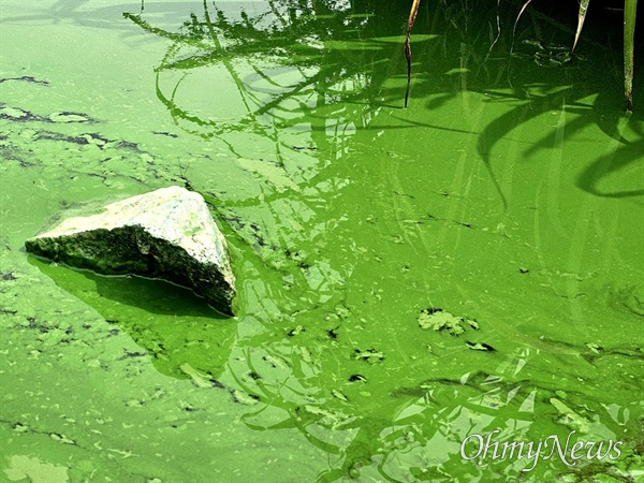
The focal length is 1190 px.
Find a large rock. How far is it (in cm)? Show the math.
Location: (149, 244)
Opposite edges: (29, 239), (227, 254)
Apparent size = √((227 − 29)² + (254 − 239)²) = 199 px
True size ≈ 38.0 cm
Depth = focal length × true size ÷ apparent size = 1190 × 38.0 ÷ 199 = 227.2 cm
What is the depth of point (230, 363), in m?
2.12
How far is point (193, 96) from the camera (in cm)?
295.1
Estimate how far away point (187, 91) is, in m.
2.96
